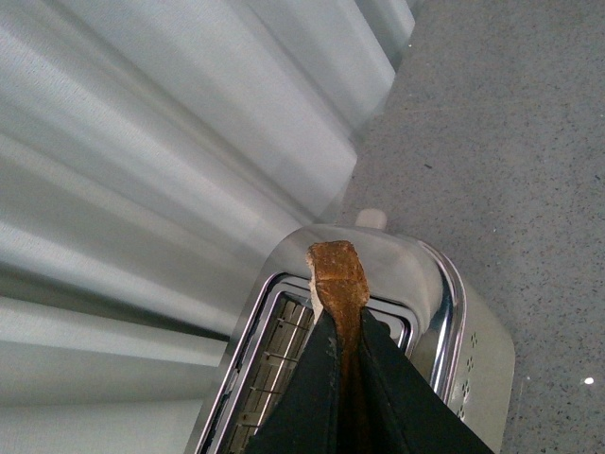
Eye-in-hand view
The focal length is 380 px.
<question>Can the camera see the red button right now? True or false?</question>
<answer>false</answer>
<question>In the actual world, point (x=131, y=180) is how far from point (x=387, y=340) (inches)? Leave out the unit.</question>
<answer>12.7</answer>
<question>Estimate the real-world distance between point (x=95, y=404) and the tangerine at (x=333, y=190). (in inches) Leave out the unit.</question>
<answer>not found</answer>
